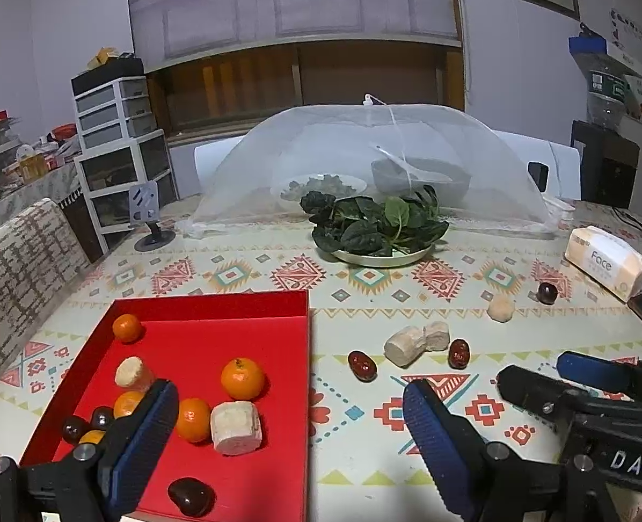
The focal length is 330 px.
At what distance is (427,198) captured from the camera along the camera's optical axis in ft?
1.594

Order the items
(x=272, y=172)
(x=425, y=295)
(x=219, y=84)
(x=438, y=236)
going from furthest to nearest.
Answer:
1. (x=219, y=84)
2. (x=272, y=172)
3. (x=438, y=236)
4. (x=425, y=295)

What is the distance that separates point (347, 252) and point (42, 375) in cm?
42.1

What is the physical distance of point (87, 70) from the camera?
1070mm

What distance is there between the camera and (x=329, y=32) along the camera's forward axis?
120.4cm

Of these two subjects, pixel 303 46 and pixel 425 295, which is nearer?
pixel 425 295

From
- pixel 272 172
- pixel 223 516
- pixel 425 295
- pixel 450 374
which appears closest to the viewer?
pixel 223 516

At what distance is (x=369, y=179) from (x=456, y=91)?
112.3cm

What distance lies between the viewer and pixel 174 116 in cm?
155.6

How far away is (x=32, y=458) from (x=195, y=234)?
17.75 inches

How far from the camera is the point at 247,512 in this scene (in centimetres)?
16.8

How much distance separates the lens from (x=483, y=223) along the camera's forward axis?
522 millimetres

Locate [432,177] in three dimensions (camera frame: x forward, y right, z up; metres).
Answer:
(0.587, 0.211, 0.160)

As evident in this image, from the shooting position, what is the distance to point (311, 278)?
0.420 metres

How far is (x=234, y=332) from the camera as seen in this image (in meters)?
0.330

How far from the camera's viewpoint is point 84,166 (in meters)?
1.271

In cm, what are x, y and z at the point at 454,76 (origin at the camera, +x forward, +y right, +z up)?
(128.9, 63.9, 87.5)

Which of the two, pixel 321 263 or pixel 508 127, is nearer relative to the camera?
pixel 321 263

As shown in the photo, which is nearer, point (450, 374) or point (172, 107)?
point (450, 374)

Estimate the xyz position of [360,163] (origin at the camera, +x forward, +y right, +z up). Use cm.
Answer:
(62.6, 8.0, 19.1)

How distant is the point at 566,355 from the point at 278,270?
0.355 m

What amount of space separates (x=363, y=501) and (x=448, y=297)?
0.851 feet

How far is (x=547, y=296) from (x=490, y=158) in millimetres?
301
